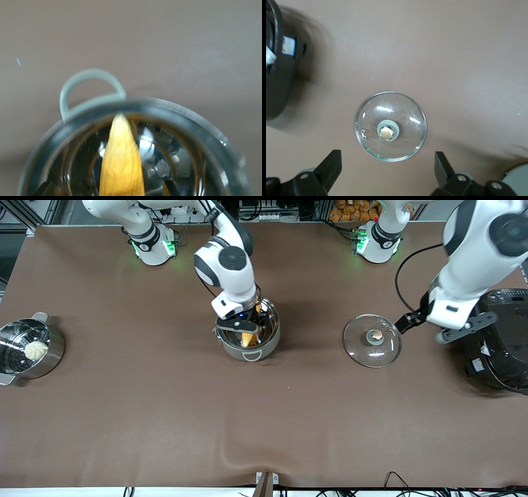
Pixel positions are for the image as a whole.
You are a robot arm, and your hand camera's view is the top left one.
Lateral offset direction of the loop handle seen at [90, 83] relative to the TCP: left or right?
left

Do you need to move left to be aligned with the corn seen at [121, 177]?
no

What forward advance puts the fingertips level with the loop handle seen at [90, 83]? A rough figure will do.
0.16 m

